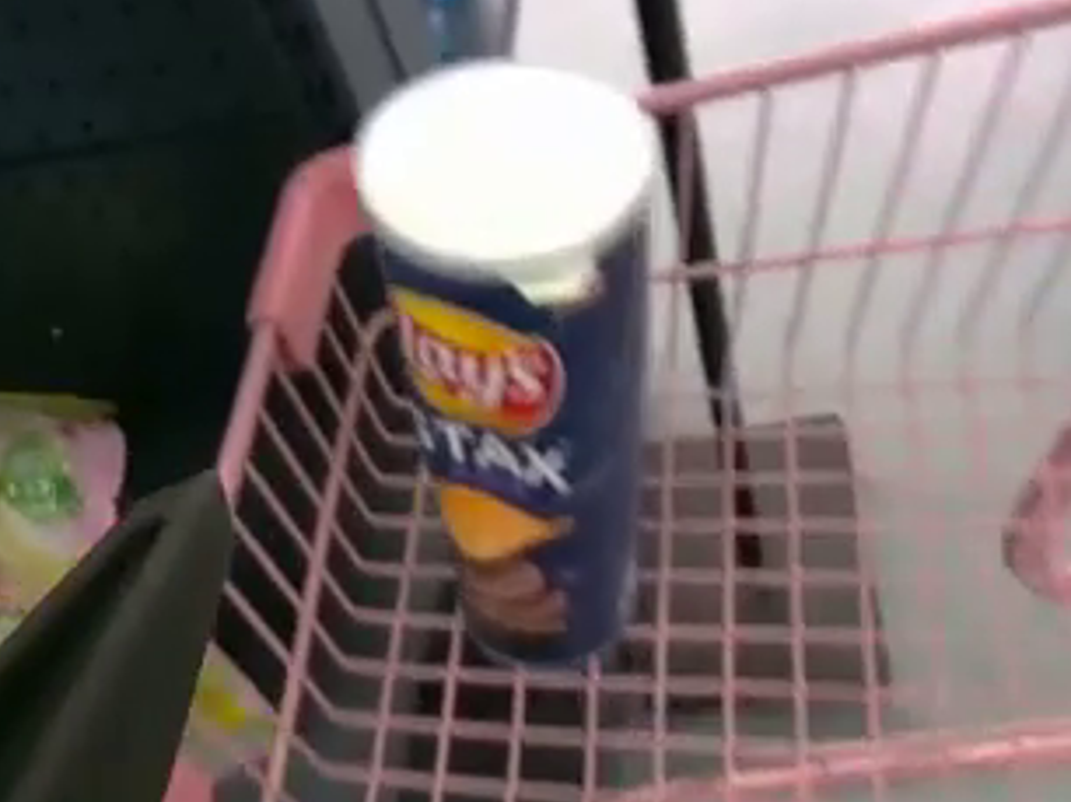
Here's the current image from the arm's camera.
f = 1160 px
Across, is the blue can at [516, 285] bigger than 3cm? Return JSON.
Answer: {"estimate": true}
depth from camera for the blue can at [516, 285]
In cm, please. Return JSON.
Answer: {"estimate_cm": 25.6}
